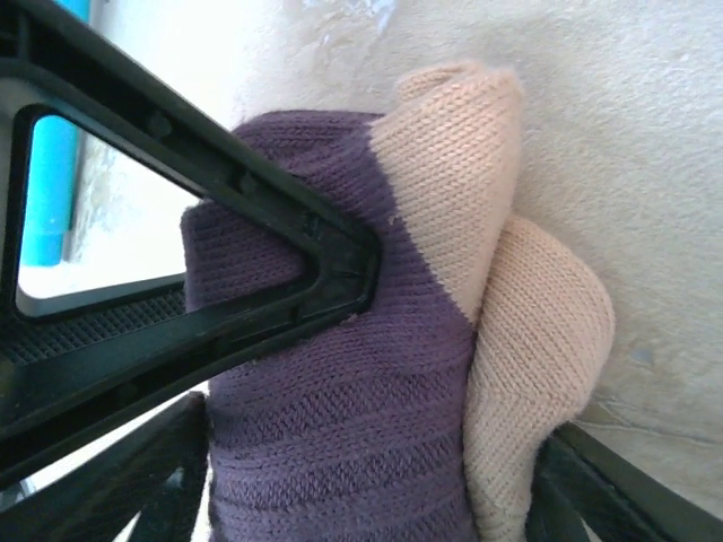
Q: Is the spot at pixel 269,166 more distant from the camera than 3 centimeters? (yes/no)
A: yes
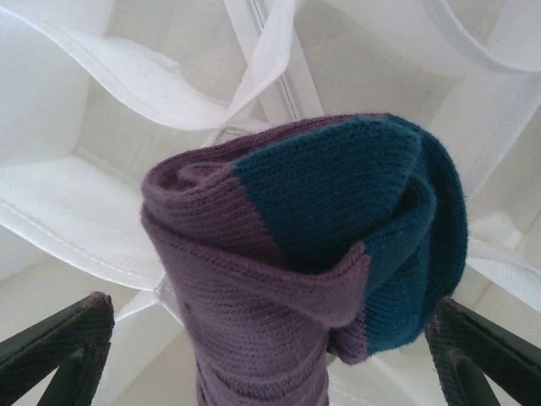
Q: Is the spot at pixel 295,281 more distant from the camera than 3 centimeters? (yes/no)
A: yes
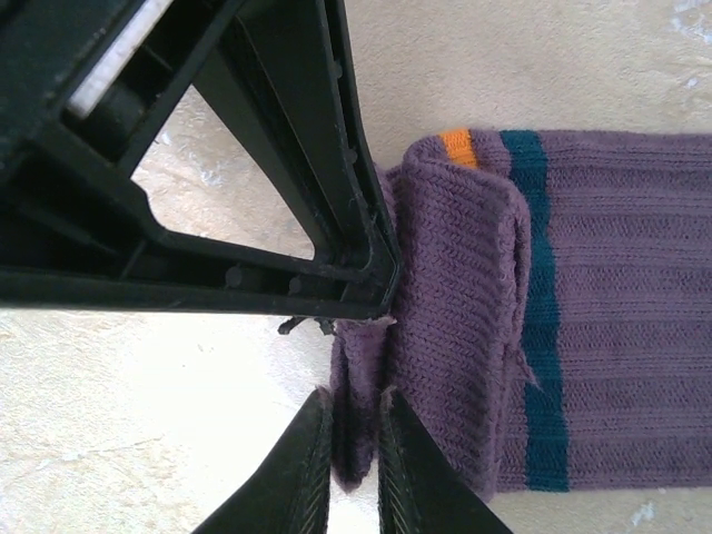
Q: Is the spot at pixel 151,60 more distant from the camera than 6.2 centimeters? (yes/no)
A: no
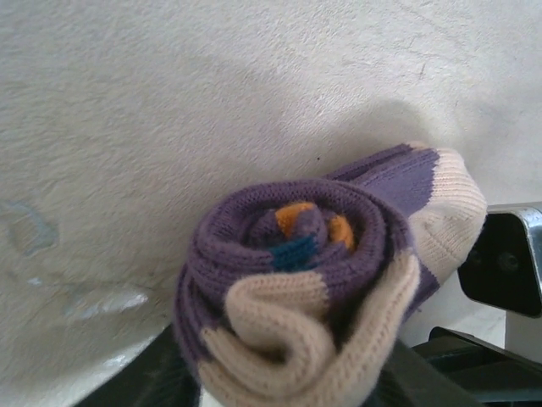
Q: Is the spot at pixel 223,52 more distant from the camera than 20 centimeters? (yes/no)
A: no
